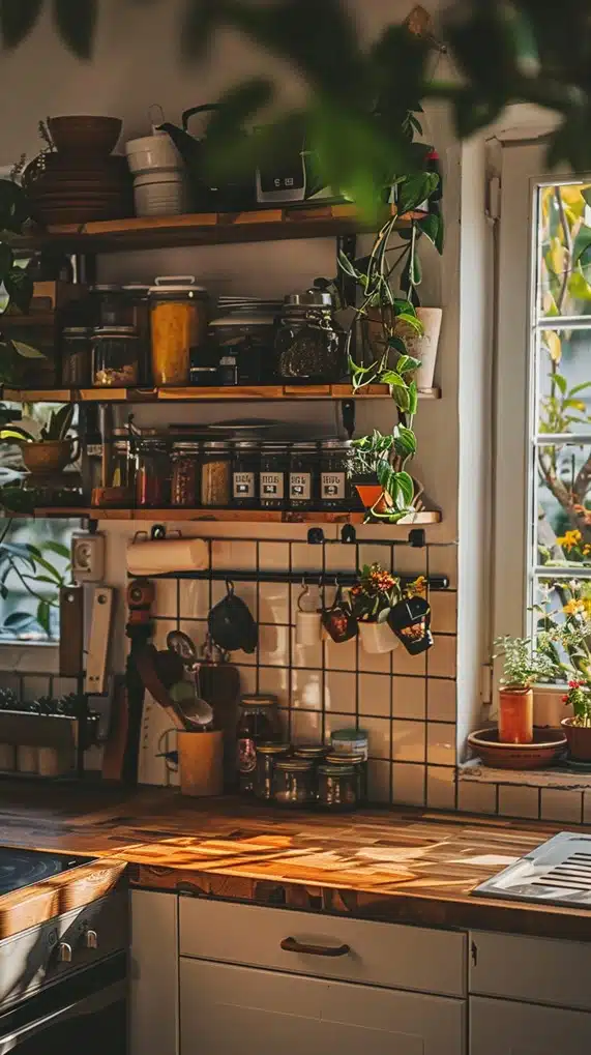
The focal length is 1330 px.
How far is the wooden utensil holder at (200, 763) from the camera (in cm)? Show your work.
Edge pixels: (200, 731), (200, 797)
True size ≈ 14.1 cm
Apparent size = 797 − 731 = 66 px
Depth = focal length × true size ÷ apparent size = 1330 × 14.1 ÷ 66 = 284.1 cm
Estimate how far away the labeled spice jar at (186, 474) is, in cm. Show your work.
Edge pixels: (185, 440), (185, 508)
True size ≈ 14.0 cm
Apparent size = 508 − 440 = 68 px
Depth = focal length × true size ÷ apparent size = 1330 × 14.0 ÷ 68 = 273.8 cm
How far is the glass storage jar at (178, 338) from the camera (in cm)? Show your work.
Edge pixels: (176, 275), (176, 387)
True size ≈ 23.1 cm
Apparent size = 387 − 275 = 112 px
Depth = focal length × true size ÷ apparent size = 1330 × 23.1 ÷ 112 = 274.3 cm
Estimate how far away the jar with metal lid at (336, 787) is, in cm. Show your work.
Edge pixels: (338, 762), (338, 808)
True size ≈ 9.4 cm
Apparent size = 808 − 762 = 46 px
Depth = focal length × true size ÷ apparent size = 1330 × 9.4 ÷ 46 = 271.8 cm
